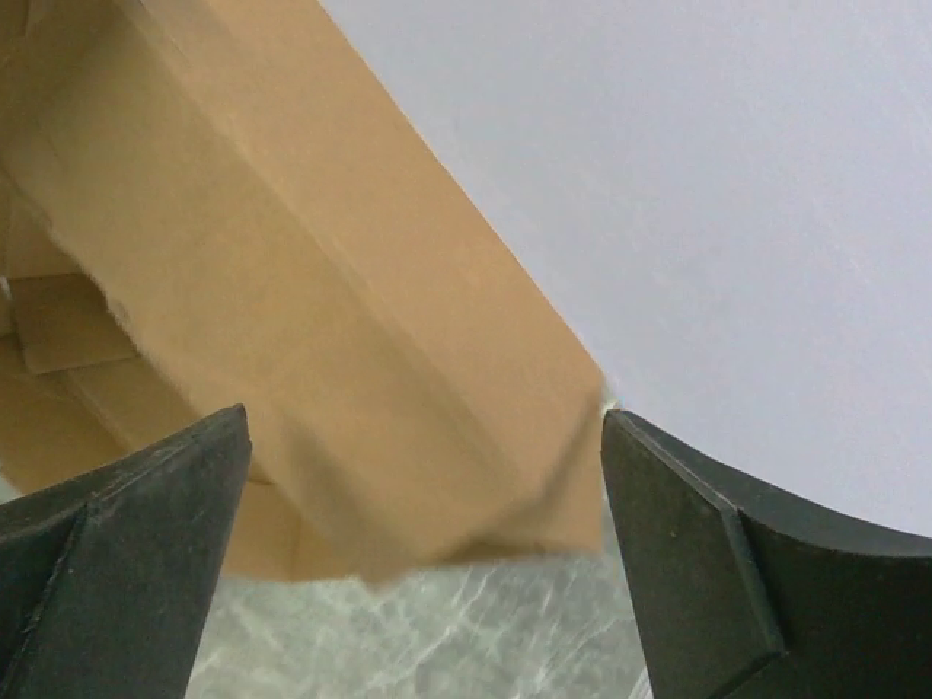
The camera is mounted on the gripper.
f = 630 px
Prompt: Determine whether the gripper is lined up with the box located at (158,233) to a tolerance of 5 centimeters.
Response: no

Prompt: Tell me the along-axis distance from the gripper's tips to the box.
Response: Around 4.9 centimeters forward.

